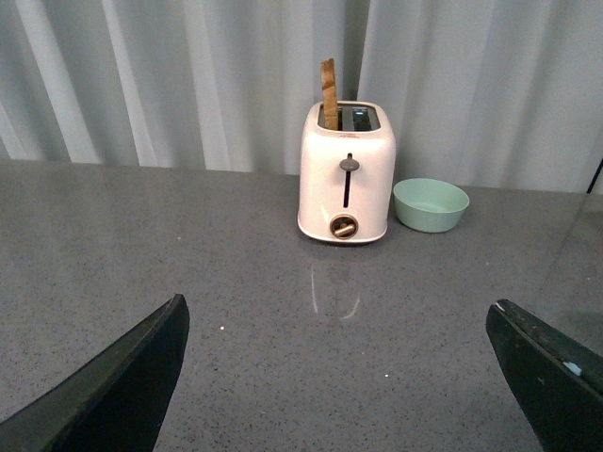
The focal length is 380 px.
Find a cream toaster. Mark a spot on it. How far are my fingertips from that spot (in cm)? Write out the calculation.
Where the fingertips would meet: pixel (334, 310), depth ~ 10.2 cm
Cream toaster: pixel (346, 171), depth ~ 47.7 cm
Forward = object depth - fingertip depth = 47.7 - 10.2 = 37.5 cm
Right of the fingertips ~ 4.8 cm
Down from the fingertips ~ -9.7 cm
Distance = sqrt(forward**2 + right**2 + down**2) = sqrt(37.5**2 + 4.8**2 + (-9.7)**2) = 39.0 cm
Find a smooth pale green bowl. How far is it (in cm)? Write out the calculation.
Location: (434, 200)
Opposite edges: (395, 205), (467, 205)
Size in pixels = 467 - 395 = 72 px
Physical size ~ 11.4 cm
Distance = focal length * physical size / size in pixels = 380 * 11.4 / 72 = 60.2 cm
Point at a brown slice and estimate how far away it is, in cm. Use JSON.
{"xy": [327, 66], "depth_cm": 51.7}
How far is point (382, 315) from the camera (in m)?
0.44
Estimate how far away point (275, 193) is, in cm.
71.2
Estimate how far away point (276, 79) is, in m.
0.69
